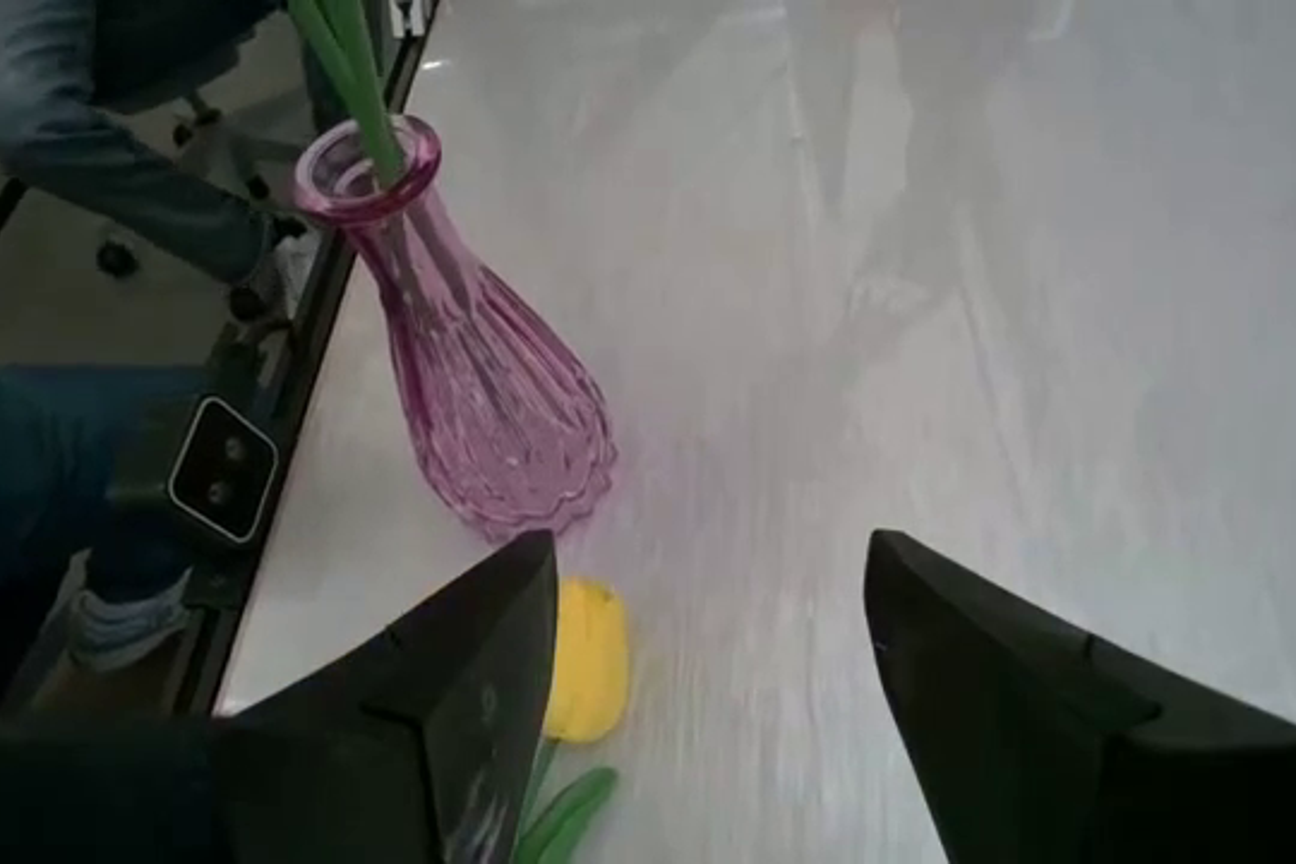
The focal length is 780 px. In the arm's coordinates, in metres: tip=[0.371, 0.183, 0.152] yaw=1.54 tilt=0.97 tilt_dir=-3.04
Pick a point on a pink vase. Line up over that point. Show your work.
Pink vase: pixel (498, 387)
Where the gripper would land: (772, 777)
Gap right in the picture ≈ -0.070 m
Gap up in the picture ≈ 0.098 m
Picture right, in the arm's axes = (cos(yaw), sin(yaw)) = (cos(1.54), sin(1.54)) = (0.031, 1.000)
Picture up, in the arm's axes = (-sin(yaw), cos(yaw)) = (-1.000, 0.031)
Move = gap right × picture right + gap up × picture up = -0.070 × (0.031, 1.000) + 0.098 × (-1.000, 0.031) = (-0.100, -0.067) m
New position = tip + move = (0.371, 0.183) + (-0.100, -0.067) = (0.271, 0.116) m
Length of the move = √((-0.100)² + (-0.067)²) = 0.120 m
Lined up before the move (within 0.02 m)? 0.120 ≥ 0.02, so no
